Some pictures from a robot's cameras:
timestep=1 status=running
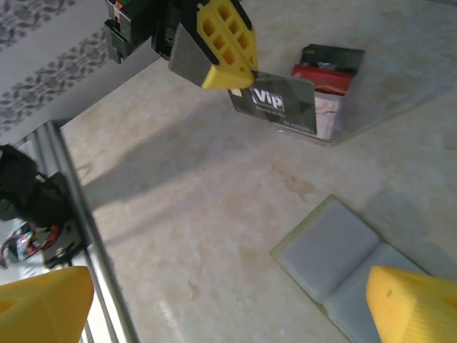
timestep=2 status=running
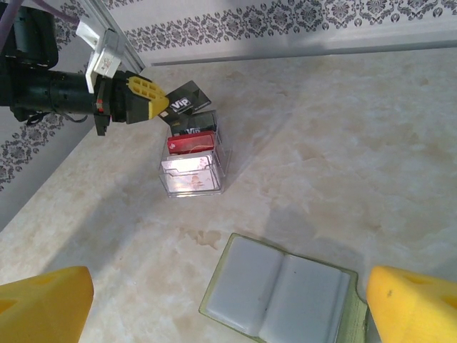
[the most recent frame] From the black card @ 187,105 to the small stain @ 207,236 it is 202 mm.
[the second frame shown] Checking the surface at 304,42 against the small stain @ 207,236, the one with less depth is the small stain @ 207,236.
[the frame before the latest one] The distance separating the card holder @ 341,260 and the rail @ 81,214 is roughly 416 mm.
